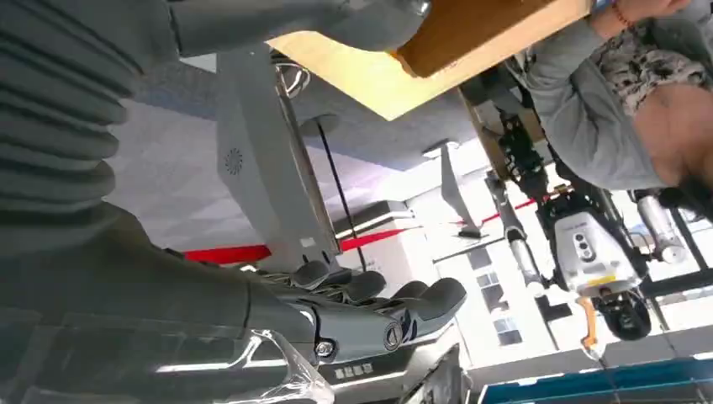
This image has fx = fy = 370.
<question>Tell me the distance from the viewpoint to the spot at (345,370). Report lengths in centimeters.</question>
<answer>approximately 574.0 centimeters</answer>
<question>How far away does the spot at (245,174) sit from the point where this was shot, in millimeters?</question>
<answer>approximately 1227 millimeters</answer>
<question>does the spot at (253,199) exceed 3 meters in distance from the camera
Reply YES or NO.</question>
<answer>NO</answer>
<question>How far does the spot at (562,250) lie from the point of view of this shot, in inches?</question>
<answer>approximately 67.2 inches</answer>
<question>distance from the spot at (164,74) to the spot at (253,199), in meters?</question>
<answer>approximately 0.733 meters</answer>
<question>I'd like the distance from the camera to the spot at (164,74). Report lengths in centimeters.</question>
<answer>approximately 147.7 centimeters</answer>
